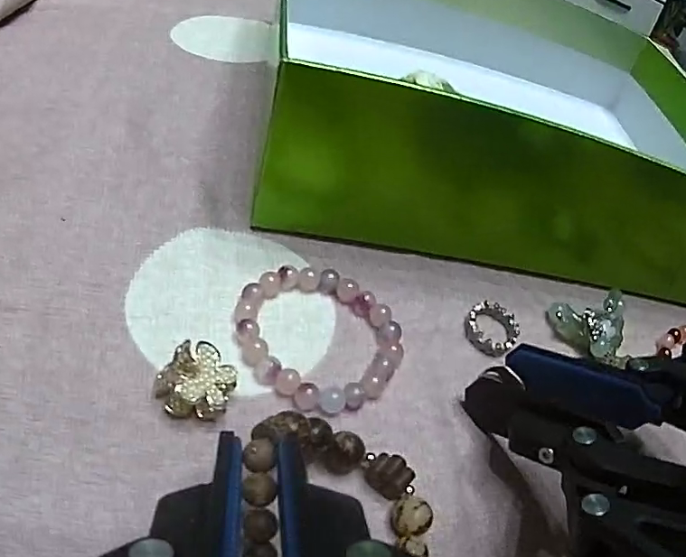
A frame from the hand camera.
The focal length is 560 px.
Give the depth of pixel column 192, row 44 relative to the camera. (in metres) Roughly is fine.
0.30 m

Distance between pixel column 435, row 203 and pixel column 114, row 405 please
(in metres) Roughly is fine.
0.13 m

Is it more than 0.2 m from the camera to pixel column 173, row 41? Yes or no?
yes

